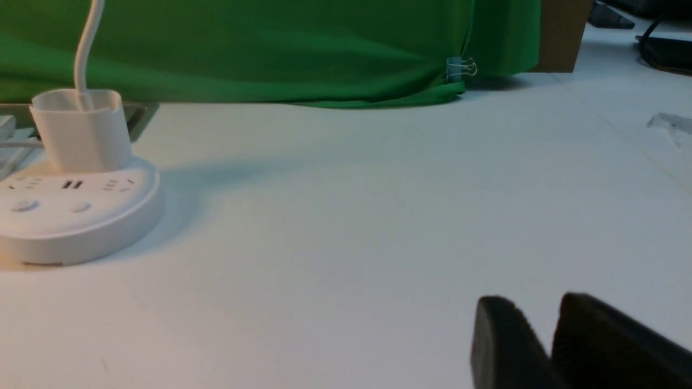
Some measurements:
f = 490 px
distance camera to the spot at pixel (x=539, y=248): 38.9 cm
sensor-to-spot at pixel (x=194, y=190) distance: 45.2 cm
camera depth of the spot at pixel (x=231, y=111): 60.8 cm
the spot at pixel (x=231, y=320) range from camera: 32.0 cm
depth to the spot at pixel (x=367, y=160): 50.7 cm
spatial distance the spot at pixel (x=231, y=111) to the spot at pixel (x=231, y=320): 35.1 cm
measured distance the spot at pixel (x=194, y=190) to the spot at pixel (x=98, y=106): 10.6 cm
